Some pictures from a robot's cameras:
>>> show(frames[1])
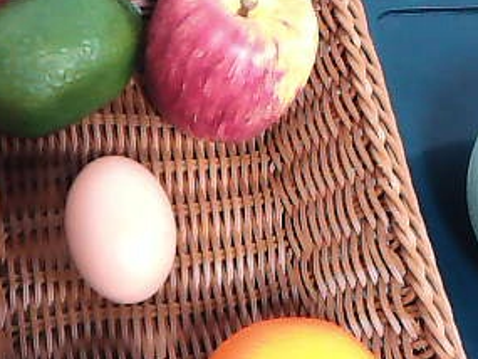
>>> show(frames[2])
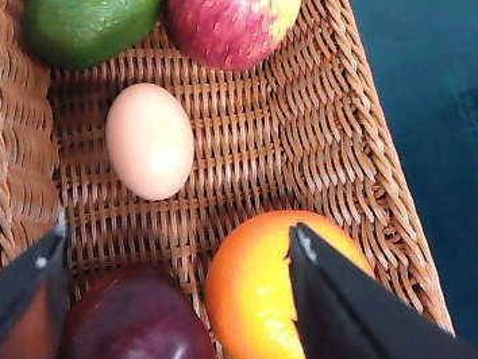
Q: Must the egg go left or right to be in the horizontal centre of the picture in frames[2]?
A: Right.
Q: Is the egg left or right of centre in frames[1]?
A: Left.
